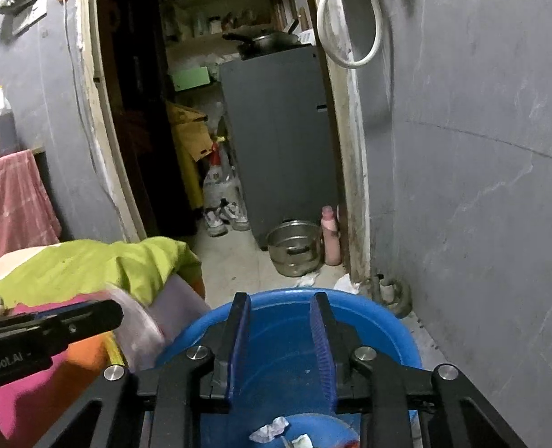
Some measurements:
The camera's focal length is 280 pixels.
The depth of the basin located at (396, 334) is 25.2 cm.
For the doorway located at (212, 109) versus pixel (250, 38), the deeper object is the doorway located at (212, 109).
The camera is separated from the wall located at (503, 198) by 35.2 cm.
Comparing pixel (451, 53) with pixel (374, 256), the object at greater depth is pixel (374, 256).
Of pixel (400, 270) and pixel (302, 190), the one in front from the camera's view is pixel (400, 270).
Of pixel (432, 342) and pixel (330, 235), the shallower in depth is pixel (432, 342).
